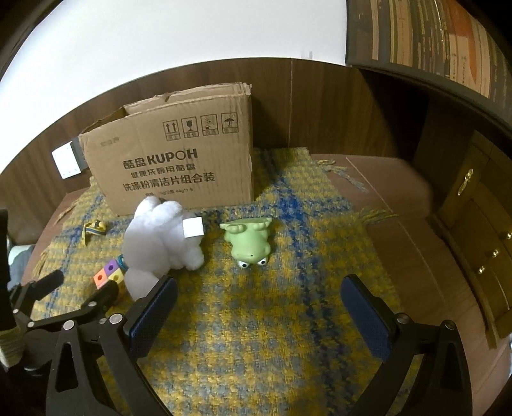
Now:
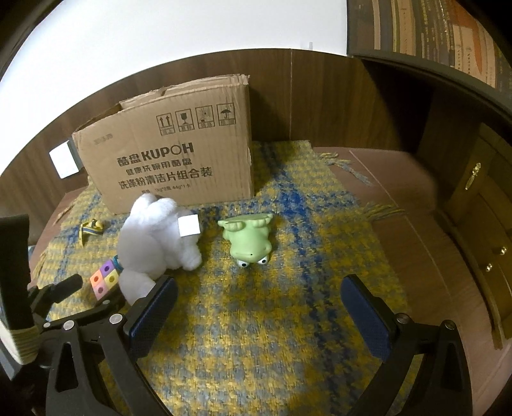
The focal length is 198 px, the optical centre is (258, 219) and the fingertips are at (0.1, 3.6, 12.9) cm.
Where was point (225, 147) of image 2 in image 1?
[227, 154]
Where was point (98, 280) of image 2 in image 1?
[102, 279]
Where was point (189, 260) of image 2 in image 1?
[192, 261]
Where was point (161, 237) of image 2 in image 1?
[166, 239]
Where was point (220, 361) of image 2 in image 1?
[221, 356]
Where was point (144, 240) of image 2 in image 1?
[150, 240]
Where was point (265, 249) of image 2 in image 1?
[265, 251]
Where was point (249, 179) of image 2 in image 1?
[249, 184]
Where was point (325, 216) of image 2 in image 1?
[321, 221]
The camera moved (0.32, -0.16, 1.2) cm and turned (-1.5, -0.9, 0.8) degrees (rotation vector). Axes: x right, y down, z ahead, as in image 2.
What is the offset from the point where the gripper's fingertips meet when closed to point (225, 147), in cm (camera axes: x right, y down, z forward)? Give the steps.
Match in image 1: (227, 154)
Lens distortion: small
Corrected for the turn = (227, 154) rotated by (1.5, 0.9, -0.8) degrees = (229, 149)
Shift in x = 229 − 225 = 4 px, too small to triangulate
Estimated depth ≈ 20.1 cm
Right of the camera ≈ -3.6 cm
Down from the camera ≈ -7.8 cm
Offset = (right, down, depth) − fingertips = (-3.6, -7.8, 20.1) − (0.1, 3.6, 12.9) = (-3.7, -11.4, 7.2) cm
If I closed now, would that point be between the fingertips? no
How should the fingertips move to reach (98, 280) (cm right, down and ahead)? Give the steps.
Match in image 1: (102, 279)
Lens distortion: too large to triangulate
Estimated depth ≈ 16.0 cm
Right of the camera ≈ -18.0 cm
Down from the camera ≈ 6.8 cm
Offset = (right, down, depth) − fingertips = (-18.0, 6.8, 16.0) − (0.1, 3.6, 12.9) = (-18.1, 3.2, 3.1) cm
If I closed now, would that point be between the fingertips? no
